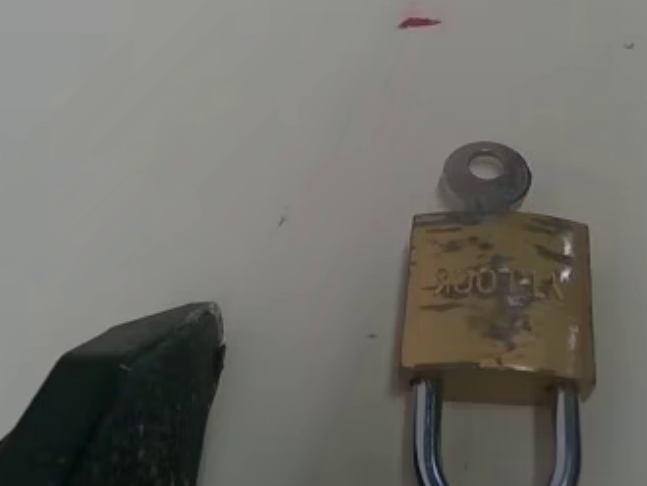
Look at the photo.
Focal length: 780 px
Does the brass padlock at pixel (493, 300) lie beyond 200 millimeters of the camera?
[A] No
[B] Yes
[A]

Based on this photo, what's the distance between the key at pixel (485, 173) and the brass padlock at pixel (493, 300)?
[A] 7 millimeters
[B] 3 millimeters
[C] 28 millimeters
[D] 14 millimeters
[C]

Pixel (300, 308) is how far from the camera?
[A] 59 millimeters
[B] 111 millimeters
[B]

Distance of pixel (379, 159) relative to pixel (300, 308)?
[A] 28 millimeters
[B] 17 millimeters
[A]

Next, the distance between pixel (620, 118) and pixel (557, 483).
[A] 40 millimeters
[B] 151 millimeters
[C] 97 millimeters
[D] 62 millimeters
[D]

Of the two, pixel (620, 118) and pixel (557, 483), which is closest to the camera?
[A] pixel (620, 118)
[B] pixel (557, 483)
[B]

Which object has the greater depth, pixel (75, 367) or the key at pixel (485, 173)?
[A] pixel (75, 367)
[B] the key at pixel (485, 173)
[B]

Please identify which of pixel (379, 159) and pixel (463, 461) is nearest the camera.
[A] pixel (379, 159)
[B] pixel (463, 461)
[B]

